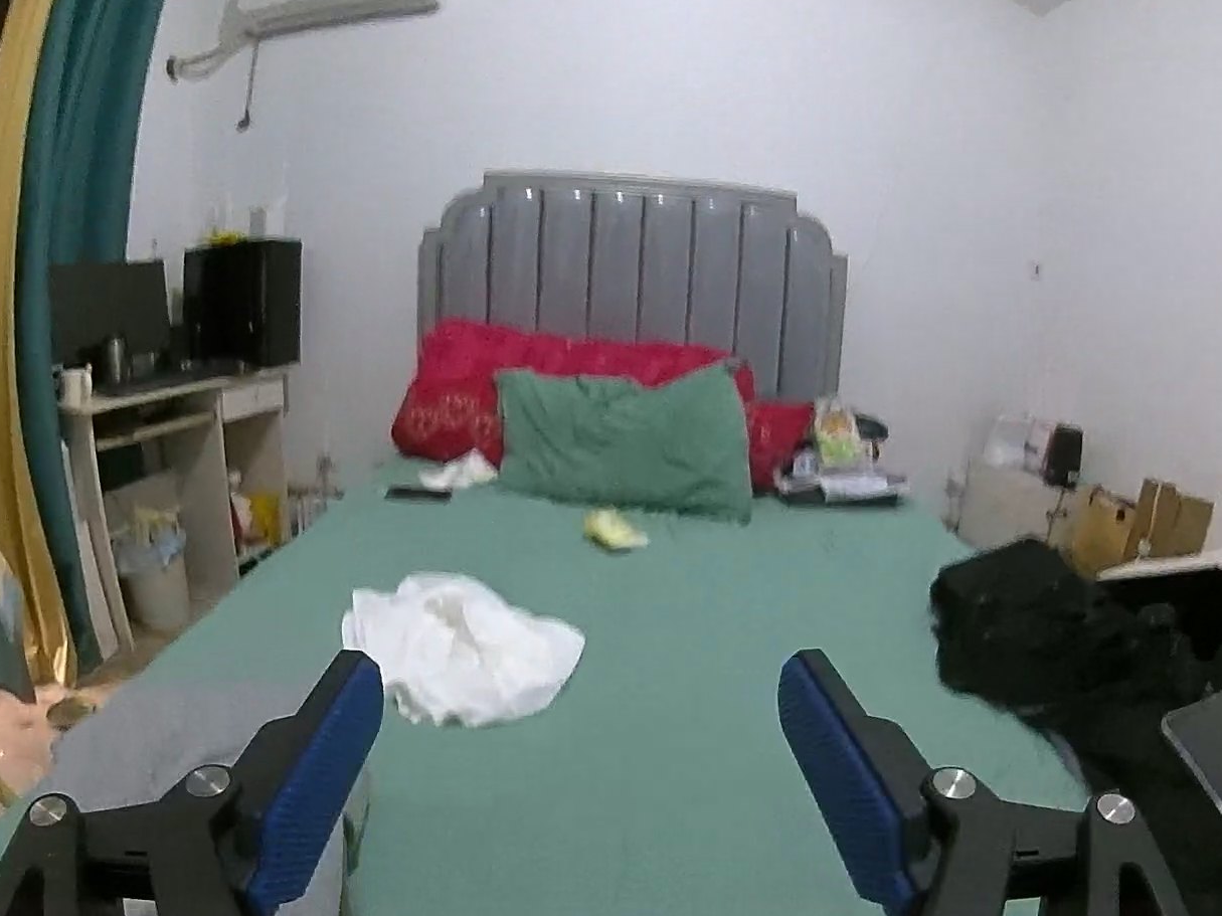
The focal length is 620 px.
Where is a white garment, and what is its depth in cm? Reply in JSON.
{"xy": [457, 655], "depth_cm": 72.9}
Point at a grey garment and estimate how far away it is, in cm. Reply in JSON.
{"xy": [149, 736], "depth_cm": 36.8}
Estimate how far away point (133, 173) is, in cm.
135.5
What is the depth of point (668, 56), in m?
1.695
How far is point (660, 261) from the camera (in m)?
1.873
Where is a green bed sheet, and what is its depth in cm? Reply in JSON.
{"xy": [607, 904], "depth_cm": 40.8}
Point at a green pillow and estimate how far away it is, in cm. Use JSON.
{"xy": [607, 441], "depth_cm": 143.3}
